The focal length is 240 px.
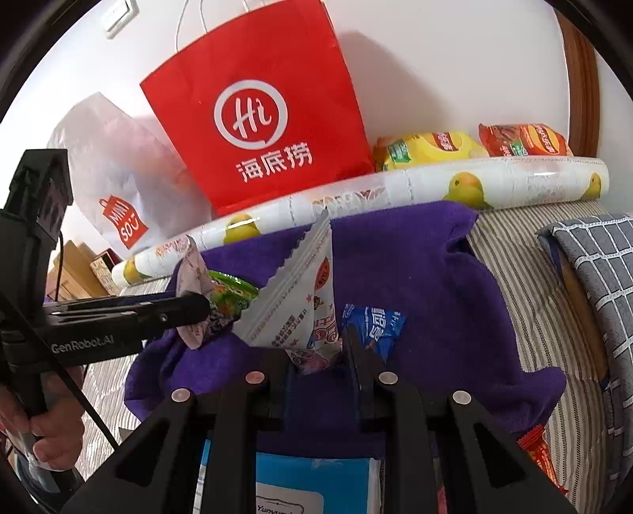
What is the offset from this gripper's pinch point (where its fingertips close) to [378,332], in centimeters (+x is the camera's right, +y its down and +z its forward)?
(4.0, 0.9, 3.9)

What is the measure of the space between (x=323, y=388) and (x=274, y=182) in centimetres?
23.7

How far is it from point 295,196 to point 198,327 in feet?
0.544

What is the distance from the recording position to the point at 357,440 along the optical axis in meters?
0.128

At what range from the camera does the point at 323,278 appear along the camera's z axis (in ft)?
0.301

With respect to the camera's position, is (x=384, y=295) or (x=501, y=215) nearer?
(x=384, y=295)

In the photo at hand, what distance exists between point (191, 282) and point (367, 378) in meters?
0.125

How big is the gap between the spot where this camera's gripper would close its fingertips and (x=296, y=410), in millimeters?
77

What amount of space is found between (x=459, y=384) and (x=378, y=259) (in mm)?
134

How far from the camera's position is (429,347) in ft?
0.527

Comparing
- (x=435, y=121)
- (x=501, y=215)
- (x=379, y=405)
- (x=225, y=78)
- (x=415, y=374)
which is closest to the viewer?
(x=379, y=405)

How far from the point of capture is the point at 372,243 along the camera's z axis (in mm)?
233

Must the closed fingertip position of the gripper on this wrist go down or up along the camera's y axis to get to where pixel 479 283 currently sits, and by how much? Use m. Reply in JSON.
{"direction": "up", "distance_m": 0.026}

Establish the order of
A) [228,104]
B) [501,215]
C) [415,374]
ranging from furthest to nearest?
1. [501,215]
2. [228,104]
3. [415,374]

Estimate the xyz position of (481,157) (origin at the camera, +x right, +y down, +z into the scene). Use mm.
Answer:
(216, -151, 252)

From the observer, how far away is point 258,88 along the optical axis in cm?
19.3

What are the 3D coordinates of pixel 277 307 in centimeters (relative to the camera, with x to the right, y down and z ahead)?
(-1.4, 1.3, 7.9)

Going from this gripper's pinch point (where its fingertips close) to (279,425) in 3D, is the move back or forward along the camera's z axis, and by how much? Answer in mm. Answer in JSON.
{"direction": "back", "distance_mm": 64}

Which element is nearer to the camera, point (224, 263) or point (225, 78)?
point (225, 78)

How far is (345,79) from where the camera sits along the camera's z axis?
187 millimetres

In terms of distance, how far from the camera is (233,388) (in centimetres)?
7.0

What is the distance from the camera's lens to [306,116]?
0.718ft

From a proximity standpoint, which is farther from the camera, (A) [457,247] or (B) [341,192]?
(B) [341,192]

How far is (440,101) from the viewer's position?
0.282 meters

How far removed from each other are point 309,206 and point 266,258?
74 millimetres

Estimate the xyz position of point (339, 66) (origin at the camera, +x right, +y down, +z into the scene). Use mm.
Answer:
(18, -197, 176)

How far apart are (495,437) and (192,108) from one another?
0.342 m
